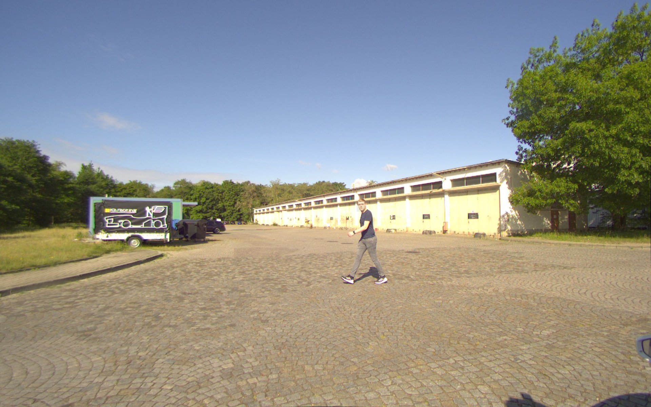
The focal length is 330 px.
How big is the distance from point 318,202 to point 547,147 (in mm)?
42195

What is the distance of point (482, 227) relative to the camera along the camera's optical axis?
27193 millimetres

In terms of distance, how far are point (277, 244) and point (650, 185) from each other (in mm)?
19743

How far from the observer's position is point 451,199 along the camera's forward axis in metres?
30.3

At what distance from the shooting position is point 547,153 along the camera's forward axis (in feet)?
70.1

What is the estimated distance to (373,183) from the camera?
140 ft

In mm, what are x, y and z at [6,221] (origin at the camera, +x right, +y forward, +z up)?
(-38993, 40467, -1868)

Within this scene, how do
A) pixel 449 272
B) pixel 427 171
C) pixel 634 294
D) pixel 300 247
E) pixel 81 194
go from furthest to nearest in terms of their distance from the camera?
pixel 81 194, pixel 427 171, pixel 300 247, pixel 449 272, pixel 634 294

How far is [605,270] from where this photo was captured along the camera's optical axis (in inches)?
355

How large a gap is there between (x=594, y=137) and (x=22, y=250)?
84.6 feet

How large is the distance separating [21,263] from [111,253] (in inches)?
146

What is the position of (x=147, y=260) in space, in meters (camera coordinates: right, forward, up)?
(-6.61, 12.25, -1.93)

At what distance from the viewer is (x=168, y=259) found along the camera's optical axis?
483 inches

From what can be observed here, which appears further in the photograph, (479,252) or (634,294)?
(479,252)

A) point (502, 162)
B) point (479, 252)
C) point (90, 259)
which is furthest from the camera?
point (502, 162)

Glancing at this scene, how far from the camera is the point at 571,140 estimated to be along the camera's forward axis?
19.8 meters

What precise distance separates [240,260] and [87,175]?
84.8 meters

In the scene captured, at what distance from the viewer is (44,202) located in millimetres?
50475

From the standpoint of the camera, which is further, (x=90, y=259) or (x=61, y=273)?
(x=90, y=259)

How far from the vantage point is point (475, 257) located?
1188 centimetres

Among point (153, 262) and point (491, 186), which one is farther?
point (491, 186)

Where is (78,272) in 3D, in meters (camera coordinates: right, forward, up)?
(-6.89, 9.20, -1.75)

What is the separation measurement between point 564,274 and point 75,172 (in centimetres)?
9337
